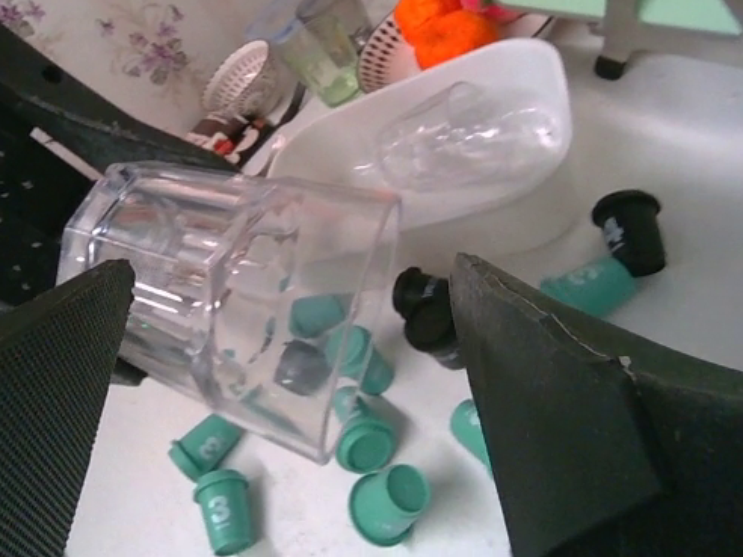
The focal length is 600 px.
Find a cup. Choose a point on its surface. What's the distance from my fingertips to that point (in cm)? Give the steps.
Where the fingertips would meet: pixel (268, 275), depth ≈ 14.9 cm
Cup: pixel (221, 489), depth ≈ 37.2 cm
Forward = object depth − fingertip depth = 37.2 − 14.9 = 22.3 cm
Right of the fingertips ≈ -3.9 cm
Down from the fingertips ≈ 16.3 cm
Distance = √(forward² + right² + down²) = √(22.3² + (-3.9)² + 16.3²) = 27.9 cm
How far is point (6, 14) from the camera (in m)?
0.705
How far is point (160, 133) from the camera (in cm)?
21.5
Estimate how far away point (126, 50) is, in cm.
77.7
